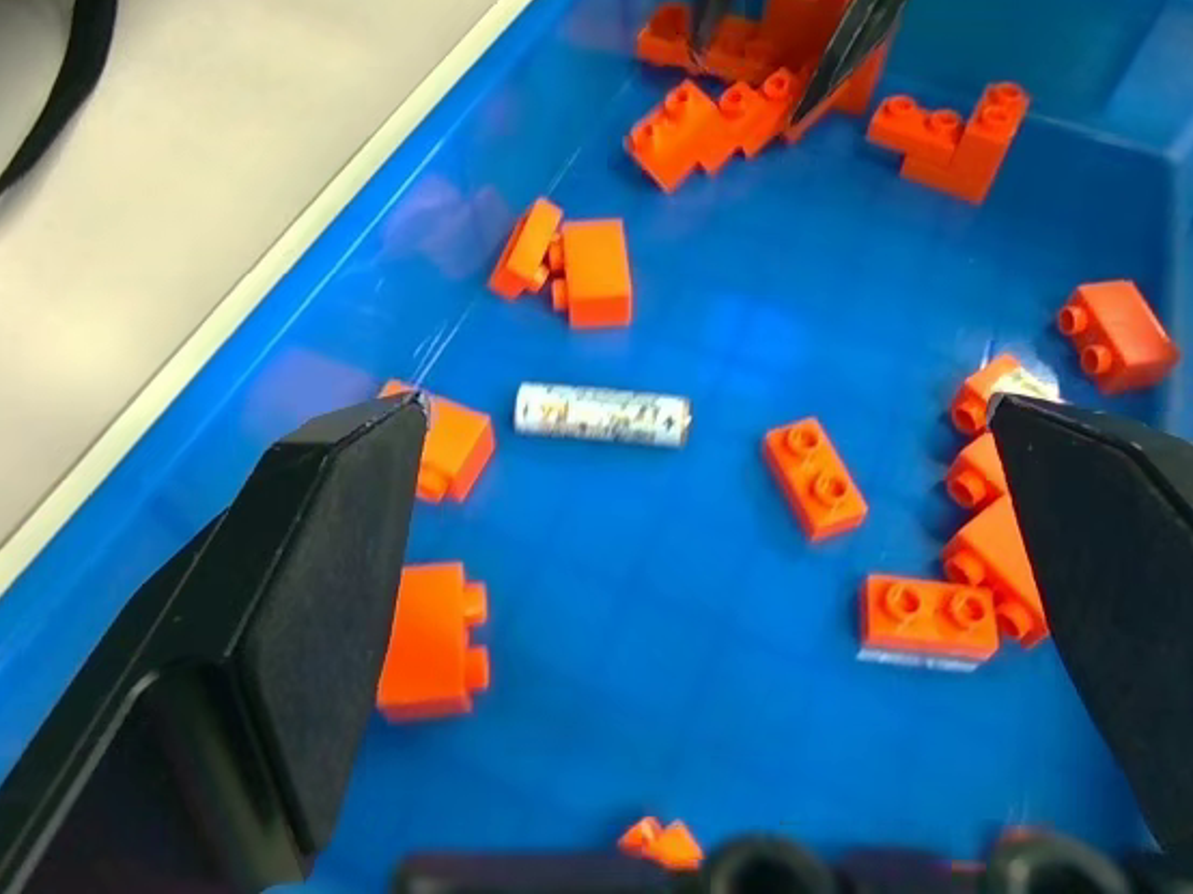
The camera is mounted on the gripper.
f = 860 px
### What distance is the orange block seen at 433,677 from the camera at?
The distance between the lens and the orange block seen at 433,677 is 18 centimetres.

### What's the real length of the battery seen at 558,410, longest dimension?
The true length of the battery seen at 558,410, not its pixel size, is 5 centimetres.

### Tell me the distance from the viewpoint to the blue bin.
The picture puts the blue bin at a depth of 20 centimetres.

